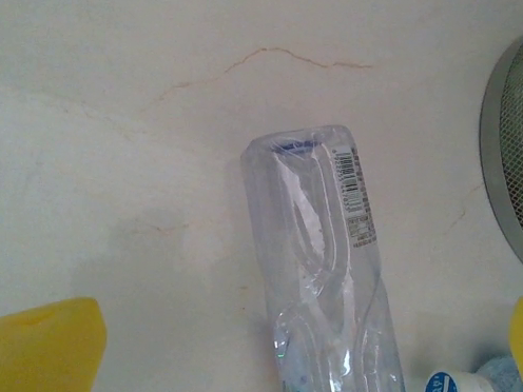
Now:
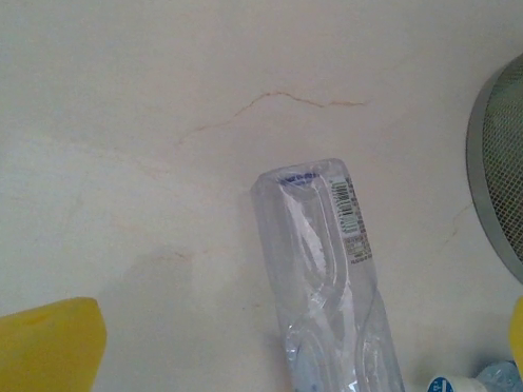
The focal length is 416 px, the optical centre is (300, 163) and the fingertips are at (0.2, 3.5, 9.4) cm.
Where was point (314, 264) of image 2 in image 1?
[311, 245]
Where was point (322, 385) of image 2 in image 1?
[312, 377]
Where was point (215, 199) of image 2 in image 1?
[200, 166]
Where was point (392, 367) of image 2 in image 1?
[393, 363]
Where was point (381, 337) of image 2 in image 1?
[382, 331]
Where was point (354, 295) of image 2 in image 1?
[356, 283]
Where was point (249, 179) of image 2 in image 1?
[239, 145]
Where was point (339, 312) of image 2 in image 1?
[338, 302]
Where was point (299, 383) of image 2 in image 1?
[288, 374]
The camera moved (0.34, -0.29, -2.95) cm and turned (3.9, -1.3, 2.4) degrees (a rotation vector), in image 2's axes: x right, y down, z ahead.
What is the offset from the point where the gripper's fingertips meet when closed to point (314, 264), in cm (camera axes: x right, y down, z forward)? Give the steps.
Same point in image 1: (311, 245)
Lens distortion: small, but the shift is too small to rely on once the turn is undone
Estimated depth ≈ 20.0 cm
Right of the camera = (x − centre x) × depth / focal length = (314 − 300) × 20.0 / 416 = 0.7 cm
Down from the camera = (y − centre y) × depth / focal length = (264 − 163) × 20.0 / 416 = 4.9 cm
From the fingertips = (right, down, depth) − fingertips = (0.7, 4.9, 20.0) − (0.2, 3.5, 9.4) = (0.5, 1.4, 10.6) cm
Would the fingertips close on that exact spot? no
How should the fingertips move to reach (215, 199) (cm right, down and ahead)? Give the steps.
Same point in image 1: (200, 166)
Lens distortion: small
With the camera's turn undone = (200, 166) rotated by (-3.9, 1.3, -2.4) degrees = (210, 198)
Parallax in x = 210 − 215 = -5 px, too small to triangulate
Estimated depth ≈ 24.0 cm
Right of the camera = (x − centre x) × depth / focal length = (215 − 300) × 24.0 / 416 = -4.9 cm
Down from the camera = (y − centre y) × depth / focal length = (199 − 163) × 24.0 / 416 = 2.1 cm
From the fingertips = (right, down, depth) − fingertips = (-4.9, 2.1, 24.0) − (0.2, 3.5, 9.4) = (-5.1, -1.4, 14.6) cm
Would the fingertips close on that exact spot? no
